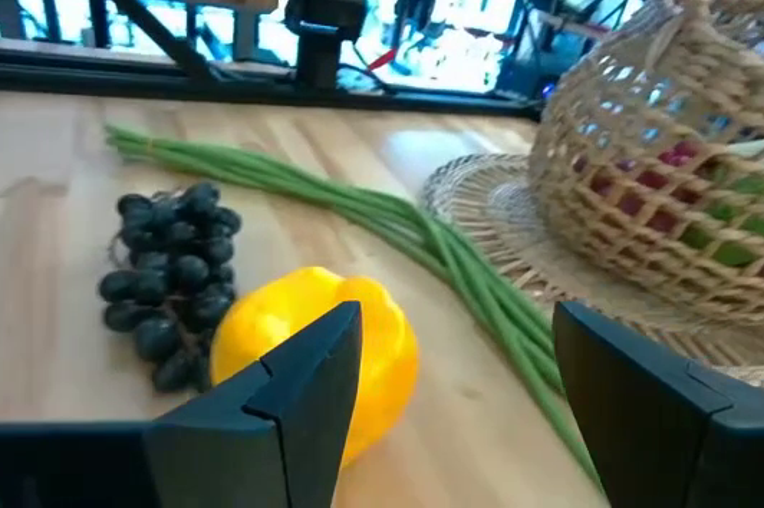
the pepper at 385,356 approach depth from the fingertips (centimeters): 5.5
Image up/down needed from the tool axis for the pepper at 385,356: down
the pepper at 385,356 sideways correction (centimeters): 2.7 to the left
